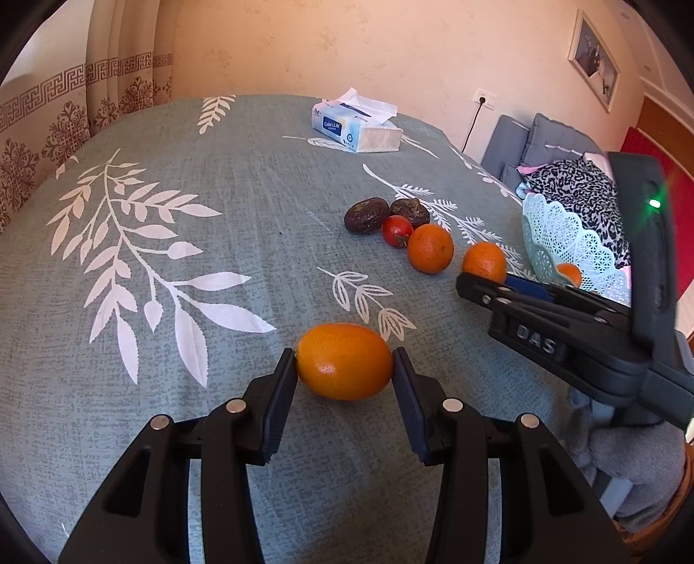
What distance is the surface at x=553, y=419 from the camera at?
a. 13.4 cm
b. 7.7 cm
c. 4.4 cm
a.
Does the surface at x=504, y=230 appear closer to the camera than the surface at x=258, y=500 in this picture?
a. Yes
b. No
b.
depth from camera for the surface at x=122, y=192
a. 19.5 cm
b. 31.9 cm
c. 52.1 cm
a.
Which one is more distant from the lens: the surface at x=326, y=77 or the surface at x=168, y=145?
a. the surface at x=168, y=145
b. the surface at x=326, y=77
b.
